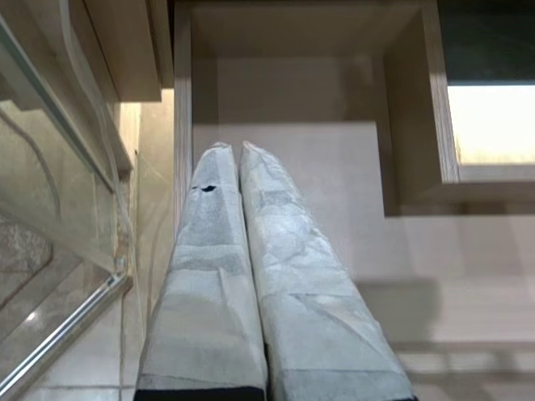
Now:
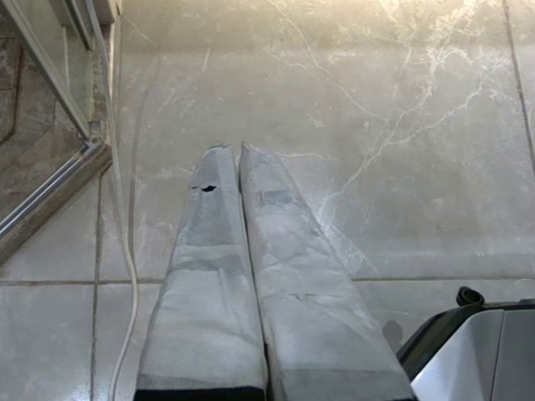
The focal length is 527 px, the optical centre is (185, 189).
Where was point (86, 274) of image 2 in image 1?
[113, 380]
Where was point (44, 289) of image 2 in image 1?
[77, 393]
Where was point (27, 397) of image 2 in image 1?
out of view
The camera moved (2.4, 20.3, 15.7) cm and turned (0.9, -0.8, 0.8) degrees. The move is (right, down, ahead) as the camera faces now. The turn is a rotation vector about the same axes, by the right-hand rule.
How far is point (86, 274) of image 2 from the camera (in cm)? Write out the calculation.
In image 1: (113, 380)
Lens distortion: small
Corrected for the turn = (113, 380) rotated by (-0.9, 0.8, -0.8) degrees = (123, 390)
Disparity in y = 390 - 274 = 116 px
Pixels from centre = 390 - 189 = 201 px
Depth = (focal length · move down - pixels from centre · move ahead) / disparity = (527 · 20.3 - 201 · 15.7) / 116 = (10698.1 - 3155.7) / 116 = 7542.4 / 116 = 65.0 cm
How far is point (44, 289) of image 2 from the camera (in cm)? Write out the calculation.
In image 1: (77, 393)
Lens distortion: small
Corrected for the turn = (77, 393) rotated by (-0.9, 0.8, -0.8) degrees = (87, 403)
Disparity in y = 403 - 289 = 114 px
Pixels from centre = 403 - 189 = 214 px
Depth = (focal length · move down - pixels from centre · move ahead) / disparity = (527 · 20.3 - 214 · 15.7) / 114 = (10698.1 - 3359.8) / 114 = 7338.3 / 114 = 64.4 cm
